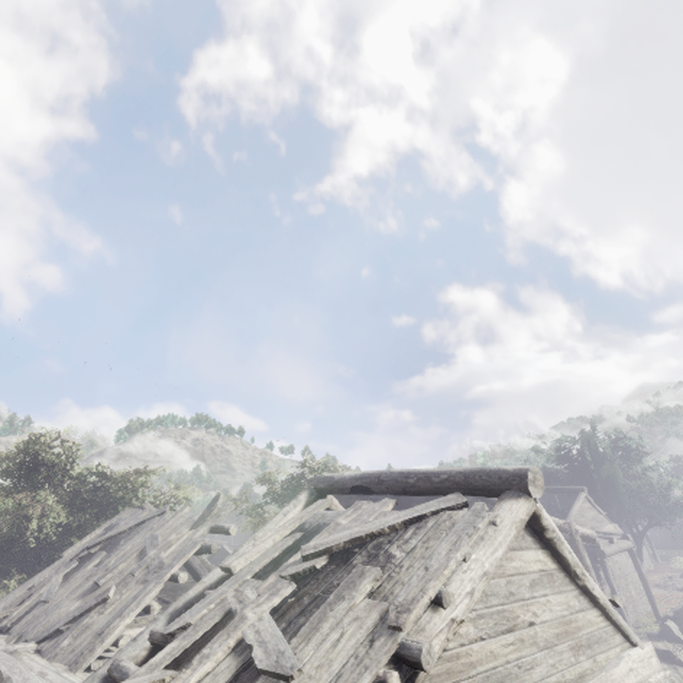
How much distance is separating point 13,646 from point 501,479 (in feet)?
34.1

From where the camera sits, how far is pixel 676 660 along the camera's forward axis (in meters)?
24.3

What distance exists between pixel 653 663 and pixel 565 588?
3272 millimetres

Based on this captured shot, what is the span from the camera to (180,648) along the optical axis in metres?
5.78

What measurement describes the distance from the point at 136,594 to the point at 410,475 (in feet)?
20.9

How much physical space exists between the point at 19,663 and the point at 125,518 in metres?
7.10

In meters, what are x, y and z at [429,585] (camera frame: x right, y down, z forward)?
(0.93, 2.71, 5.26)

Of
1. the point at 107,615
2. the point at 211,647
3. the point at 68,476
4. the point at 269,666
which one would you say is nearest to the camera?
the point at 269,666

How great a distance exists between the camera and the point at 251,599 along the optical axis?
6312 millimetres

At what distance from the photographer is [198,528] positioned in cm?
1129

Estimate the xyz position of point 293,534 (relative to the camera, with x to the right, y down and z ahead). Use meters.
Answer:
(-0.88, 3.39, 8.09)

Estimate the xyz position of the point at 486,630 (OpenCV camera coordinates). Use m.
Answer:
(1.68, 3.44, 5.71)

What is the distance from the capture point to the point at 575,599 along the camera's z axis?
7.50 metres

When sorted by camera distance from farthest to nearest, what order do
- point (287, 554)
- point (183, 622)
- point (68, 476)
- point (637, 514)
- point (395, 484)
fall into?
1. point (637, 514)
2. point (68, 476)
3. point (395, 484)
4. point (287, 554)
5. point (183, 622)

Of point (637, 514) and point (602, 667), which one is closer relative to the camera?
point (602, 667)

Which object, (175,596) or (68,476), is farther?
(68,476)

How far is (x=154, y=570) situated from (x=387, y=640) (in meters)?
7.57

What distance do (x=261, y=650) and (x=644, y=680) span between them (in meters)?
7.00

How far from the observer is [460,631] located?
536cm

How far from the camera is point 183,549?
10.7 m

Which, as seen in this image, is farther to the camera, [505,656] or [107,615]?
[107,615]

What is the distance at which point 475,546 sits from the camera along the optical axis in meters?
5.96

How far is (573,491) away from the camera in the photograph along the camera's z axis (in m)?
35.3
